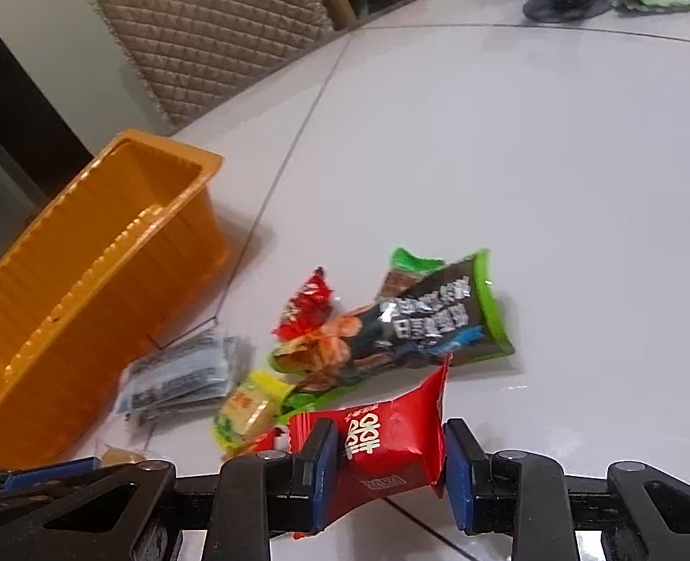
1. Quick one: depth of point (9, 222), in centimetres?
264.2 centimetres.
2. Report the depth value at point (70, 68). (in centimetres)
121.6 centimetres.
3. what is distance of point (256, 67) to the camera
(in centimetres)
110.7 centimetres.
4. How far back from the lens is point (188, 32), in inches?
40.6 inches.
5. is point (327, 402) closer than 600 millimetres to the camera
Yes.
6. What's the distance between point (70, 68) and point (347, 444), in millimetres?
1442 millimetres.
